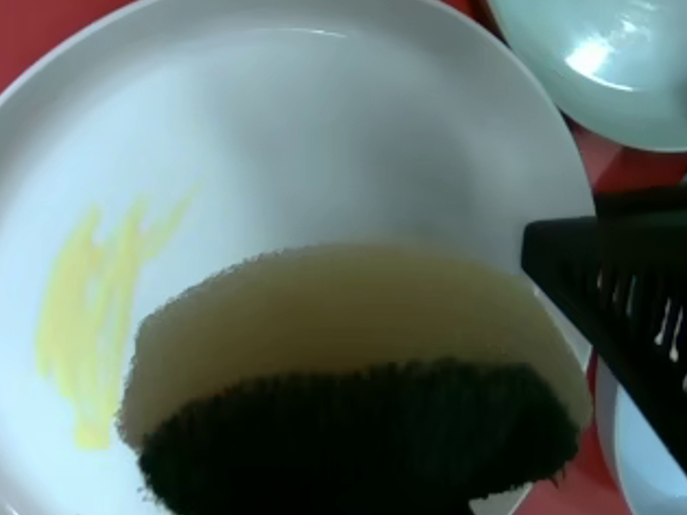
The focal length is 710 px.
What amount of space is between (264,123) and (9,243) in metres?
0.065

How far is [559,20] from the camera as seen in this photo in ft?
0.669

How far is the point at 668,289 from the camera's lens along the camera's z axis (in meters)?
0.165

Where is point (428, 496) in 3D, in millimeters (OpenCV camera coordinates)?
(8, 21, 64)

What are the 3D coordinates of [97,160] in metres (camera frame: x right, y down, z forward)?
(-0.057, -0.023, 0.165)

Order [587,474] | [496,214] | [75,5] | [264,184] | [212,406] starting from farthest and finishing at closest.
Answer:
[587,474] > [496,214] > [264,184] > [75,5] > [212,406]

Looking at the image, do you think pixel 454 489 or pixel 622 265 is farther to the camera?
pixel 622 265

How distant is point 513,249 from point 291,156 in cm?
7.1

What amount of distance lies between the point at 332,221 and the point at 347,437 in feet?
0.437

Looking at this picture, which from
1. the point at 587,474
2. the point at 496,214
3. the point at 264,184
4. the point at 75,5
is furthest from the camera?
the point at 587,474

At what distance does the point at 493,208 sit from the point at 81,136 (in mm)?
111

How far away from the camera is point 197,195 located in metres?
0.177

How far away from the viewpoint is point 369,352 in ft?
0.198

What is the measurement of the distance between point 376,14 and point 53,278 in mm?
99

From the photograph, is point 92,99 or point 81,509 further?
point 81,509

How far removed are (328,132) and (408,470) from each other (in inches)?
5.17

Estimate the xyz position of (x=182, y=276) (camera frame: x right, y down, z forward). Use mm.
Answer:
(-40, 5, 181)

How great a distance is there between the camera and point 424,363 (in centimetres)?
6.0

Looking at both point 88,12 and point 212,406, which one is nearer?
point 212,406

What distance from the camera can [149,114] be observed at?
16.6 centimetres

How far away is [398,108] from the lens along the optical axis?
187 mm

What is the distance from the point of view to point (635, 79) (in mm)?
218

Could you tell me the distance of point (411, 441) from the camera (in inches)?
2.41
